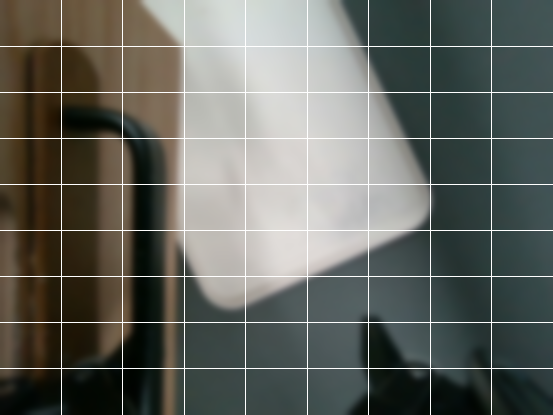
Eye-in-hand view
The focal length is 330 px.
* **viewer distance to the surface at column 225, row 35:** 0.358 metres.
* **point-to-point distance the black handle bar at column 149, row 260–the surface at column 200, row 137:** 0.283 metres.
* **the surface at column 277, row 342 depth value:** 0.380 metres.
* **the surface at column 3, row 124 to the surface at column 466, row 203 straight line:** 0.370 metres.
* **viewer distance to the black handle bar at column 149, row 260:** 0.108 metres.
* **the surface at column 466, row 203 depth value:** 0.344 metres.
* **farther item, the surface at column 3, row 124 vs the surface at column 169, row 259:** The surface at column 169, row 259.
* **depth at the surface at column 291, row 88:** 0.355 metres.
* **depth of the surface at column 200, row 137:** 0.370 metres.
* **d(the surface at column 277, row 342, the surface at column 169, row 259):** 0.218 metres.
